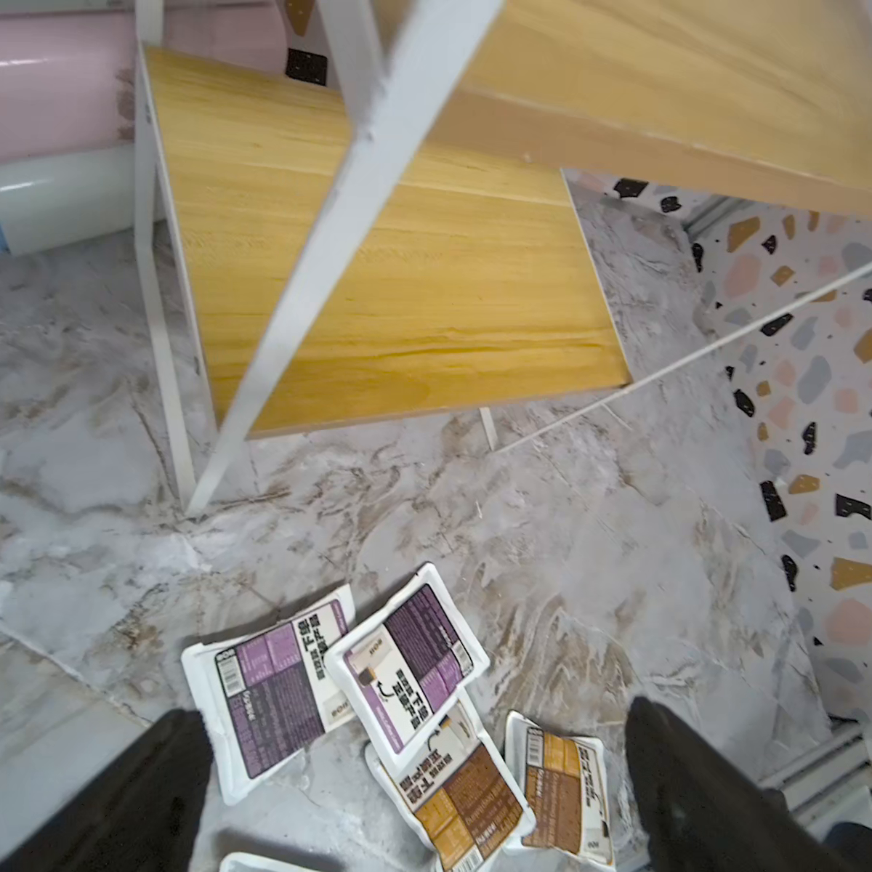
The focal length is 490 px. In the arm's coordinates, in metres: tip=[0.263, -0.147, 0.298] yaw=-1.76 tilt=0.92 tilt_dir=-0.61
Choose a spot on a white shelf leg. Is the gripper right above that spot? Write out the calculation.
White shelf leg: at (442, 31)
Going straight down, the gripper lands at: (220, 669)
Error right in the image ≈ -0.025 m (measured parallel to the ground, though from here the point appears right of the landing spot)
Error up in the image ≈ 0.092 m
Image right, in the arm's axes = (cos(yaw), sin(yaw)) = (cos(-1.76), sin(-1.76)) = (-0.188, -0.982)
Image up, in the arm's axes = (-sin(yaw), cos(yaw)) = (0.982, -0.188)
Move = error right * image right + error up * image up = -0.025 * (-0.188, -0.982) + 0.092 * (0.982, -0.188) = (0.095, 0.007) m
Target = tip + move = (0.263, -0.147) + (0.095, 0.007) = (0.358, -0.140) m
Length of the move = sqrt(0.095^2 + 0.007^2) = 0.095 m
Lined up (within 0.02 m)? 0.095 >= 0.02, so no
